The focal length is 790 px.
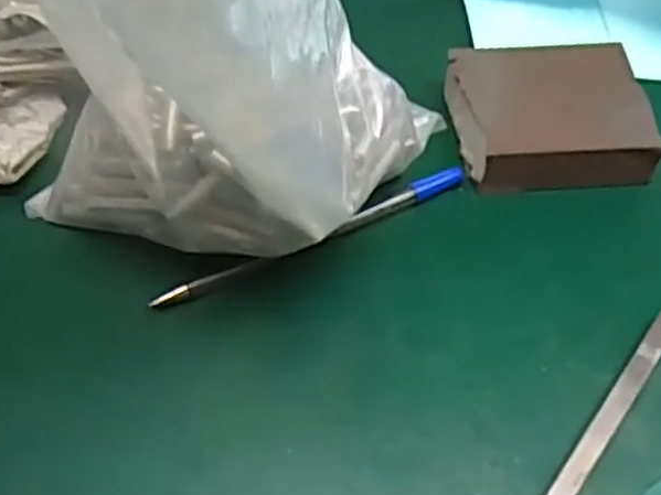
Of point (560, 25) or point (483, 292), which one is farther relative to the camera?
point (560, 25)

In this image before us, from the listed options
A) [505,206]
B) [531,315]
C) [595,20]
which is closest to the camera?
[531,315]

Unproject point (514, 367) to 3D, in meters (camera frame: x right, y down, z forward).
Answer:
(0.068, 0.044, 0.293)

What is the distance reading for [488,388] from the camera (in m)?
0.288

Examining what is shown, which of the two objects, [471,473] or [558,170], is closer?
[471,473]

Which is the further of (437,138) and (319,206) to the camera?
(437,138)

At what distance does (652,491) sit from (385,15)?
0.286m

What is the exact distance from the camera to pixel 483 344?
30.0 centimetres

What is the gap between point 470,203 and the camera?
0.339 metres

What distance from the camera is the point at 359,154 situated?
285 millimetres

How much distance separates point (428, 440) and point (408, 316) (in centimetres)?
5.2

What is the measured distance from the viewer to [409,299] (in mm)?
314

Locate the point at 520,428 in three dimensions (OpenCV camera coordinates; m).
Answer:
(0.066, 0.063, 0.277)

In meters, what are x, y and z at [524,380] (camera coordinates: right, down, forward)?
(0.071, 0.049, 0.289)

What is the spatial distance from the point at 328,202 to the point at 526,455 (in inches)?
4.34

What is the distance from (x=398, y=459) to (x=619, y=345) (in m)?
0.093

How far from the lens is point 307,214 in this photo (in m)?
0.269

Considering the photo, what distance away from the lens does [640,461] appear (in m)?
0.269

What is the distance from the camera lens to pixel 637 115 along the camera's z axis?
1.115 ft

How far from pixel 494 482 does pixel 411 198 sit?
0.125 meters

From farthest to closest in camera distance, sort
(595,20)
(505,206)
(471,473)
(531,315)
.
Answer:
(595,20)
(505,206)
(531,315)
(471,473)

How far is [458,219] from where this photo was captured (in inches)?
13.16

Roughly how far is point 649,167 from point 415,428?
0.154 meters
